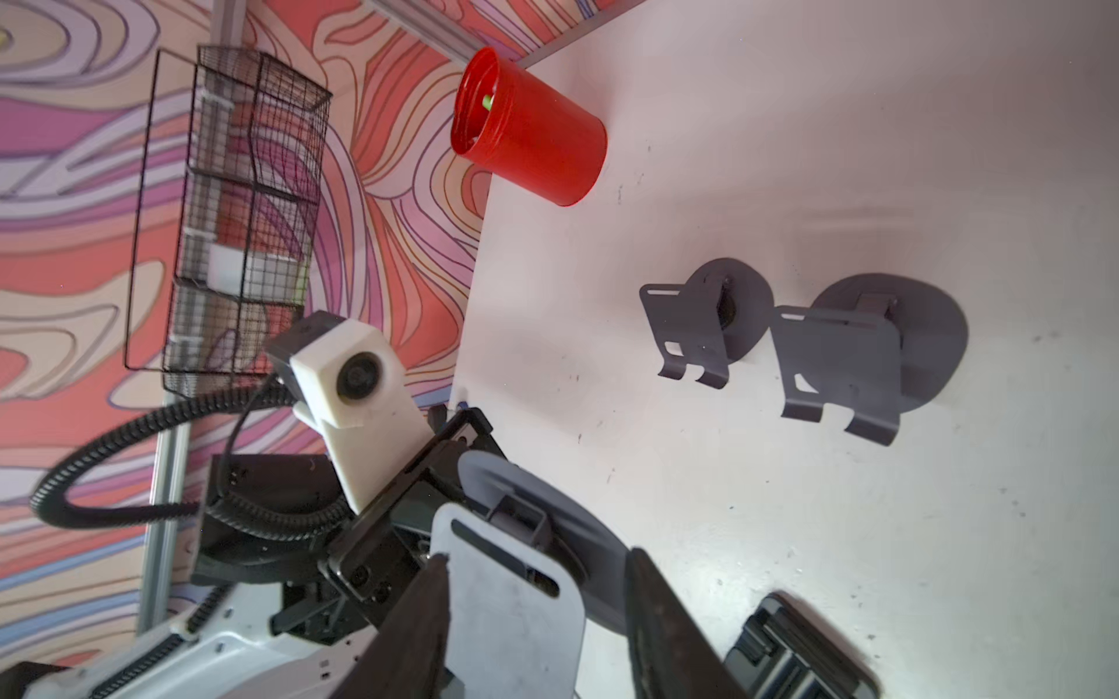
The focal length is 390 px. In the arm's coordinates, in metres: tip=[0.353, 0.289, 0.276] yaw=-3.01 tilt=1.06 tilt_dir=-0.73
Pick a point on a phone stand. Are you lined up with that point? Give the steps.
Phone stand: pixel (514, 610)
Going straight down, the gripper lands at: (844, 505)
Error right in the picture: about -0.027 m
Error up in the picture: about -0.017 m
Picture right, in the arm's axes = (cos(yaw), sin(yaw)) = (cos(-3.01), sin(-3.01)) = (-0.991, -0.131)
Picture up, in the arm's axes = (-sin(yaw), cos(yaw)) = (0.131, -0.991)
Move = error right * picture right + error up * picture up = -0.027 * (-0.991, -0.131) + (-0.017) * (0.131, -0.991) = (0.025, 0.020) m
New position = tip + move = (0.353, 0.289) + (0.025, 0.020) = (0.378, 0.309) m
Distance to move = sqrt(0.025^2 + 0.020^2) = 0.032 m
Lined up (within 0.02 m)? 0.032 >= 0.02, so no
